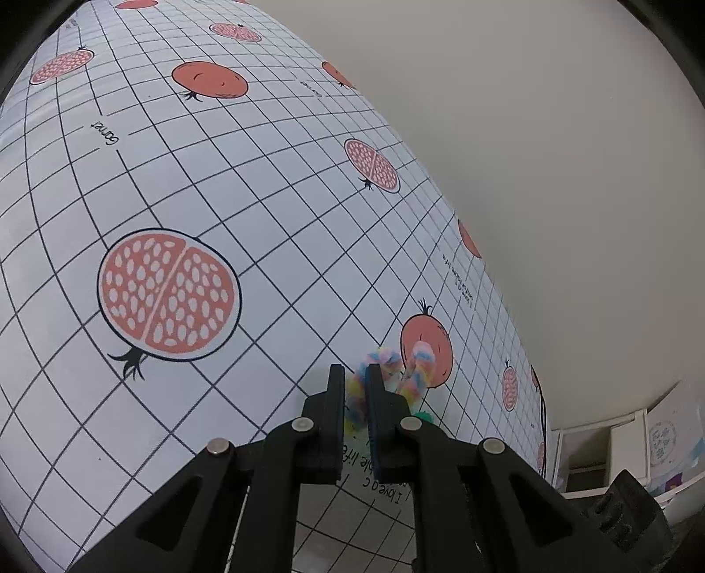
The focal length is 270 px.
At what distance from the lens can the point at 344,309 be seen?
0.165 metres

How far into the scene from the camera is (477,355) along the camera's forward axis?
26.5cm

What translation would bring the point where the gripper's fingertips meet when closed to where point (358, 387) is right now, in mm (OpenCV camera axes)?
(4, 15, 23)

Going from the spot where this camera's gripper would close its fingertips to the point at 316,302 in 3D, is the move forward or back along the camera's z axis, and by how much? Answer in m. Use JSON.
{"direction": "forward", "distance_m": 0.023}

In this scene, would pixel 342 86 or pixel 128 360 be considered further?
pixel 342 86

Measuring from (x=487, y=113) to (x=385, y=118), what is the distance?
0.150m

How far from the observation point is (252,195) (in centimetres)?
14.4

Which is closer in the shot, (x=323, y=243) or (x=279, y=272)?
(x=279, y=272)

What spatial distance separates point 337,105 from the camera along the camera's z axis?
240 mm

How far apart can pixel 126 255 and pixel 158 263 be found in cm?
1.8

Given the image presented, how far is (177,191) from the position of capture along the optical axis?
0.113 metres

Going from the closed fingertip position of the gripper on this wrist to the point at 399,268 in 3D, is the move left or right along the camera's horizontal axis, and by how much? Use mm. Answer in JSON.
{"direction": "right", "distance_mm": 39}

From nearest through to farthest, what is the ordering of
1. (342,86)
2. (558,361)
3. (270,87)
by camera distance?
1. (270,87)
2. (342,86)
3. (558,361)

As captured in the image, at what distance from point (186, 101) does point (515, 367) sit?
48.7 cm

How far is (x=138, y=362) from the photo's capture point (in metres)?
0.084

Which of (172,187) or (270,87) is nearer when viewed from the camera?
(172,187)

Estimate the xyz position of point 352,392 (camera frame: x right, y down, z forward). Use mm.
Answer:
(1, 51, 151)

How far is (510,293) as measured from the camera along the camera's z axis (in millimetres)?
383

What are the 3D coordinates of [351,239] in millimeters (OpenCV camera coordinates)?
(0, -45, 188)

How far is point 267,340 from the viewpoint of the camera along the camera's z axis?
5.03 inches

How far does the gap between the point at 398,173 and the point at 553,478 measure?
2.490ft

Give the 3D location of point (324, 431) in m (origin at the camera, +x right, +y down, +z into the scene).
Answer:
(-0.008, 0.040, 0.079)

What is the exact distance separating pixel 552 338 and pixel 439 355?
1.259ft

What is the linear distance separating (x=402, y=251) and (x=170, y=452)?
0.214 meters

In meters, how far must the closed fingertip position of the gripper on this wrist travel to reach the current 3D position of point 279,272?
0.066

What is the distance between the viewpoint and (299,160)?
6.99 inches

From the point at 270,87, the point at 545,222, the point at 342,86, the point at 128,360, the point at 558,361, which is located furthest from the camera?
the point at 558,361
